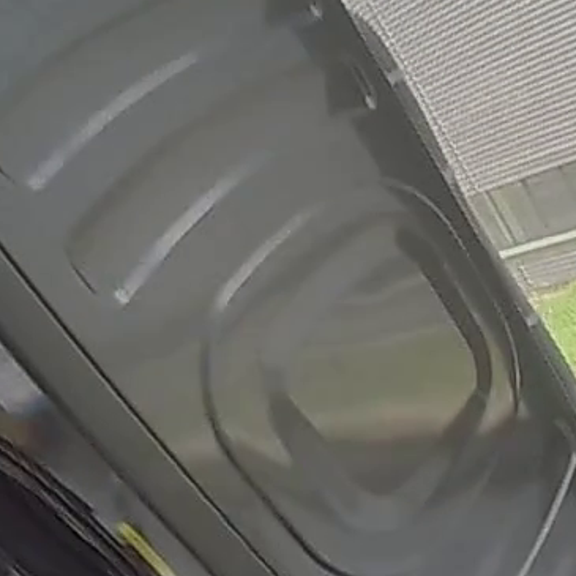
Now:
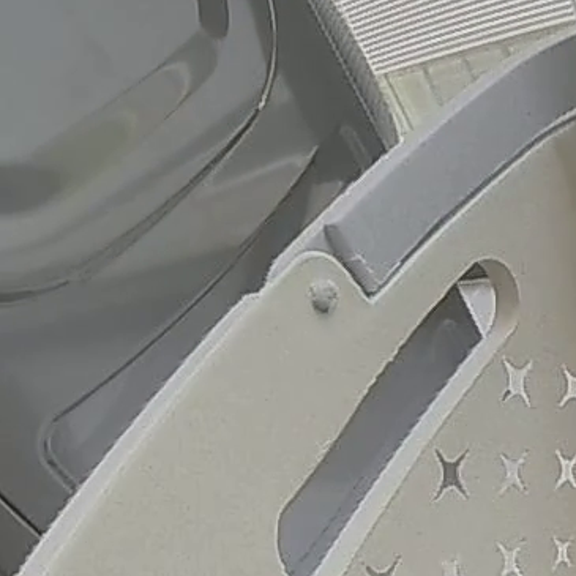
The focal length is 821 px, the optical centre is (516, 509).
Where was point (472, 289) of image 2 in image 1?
out of view
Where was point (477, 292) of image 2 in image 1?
out of view
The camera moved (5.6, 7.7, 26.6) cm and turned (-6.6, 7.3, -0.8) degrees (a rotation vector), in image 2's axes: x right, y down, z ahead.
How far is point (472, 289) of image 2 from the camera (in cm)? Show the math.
Same point in image 1: out of view, so can't triangulate
Estimated depth ≈ 23.8 cm
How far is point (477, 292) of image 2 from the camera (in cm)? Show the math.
Same point in image 1: out of view, so can't triangulate
Estimated depth ≈ 23.9 cm
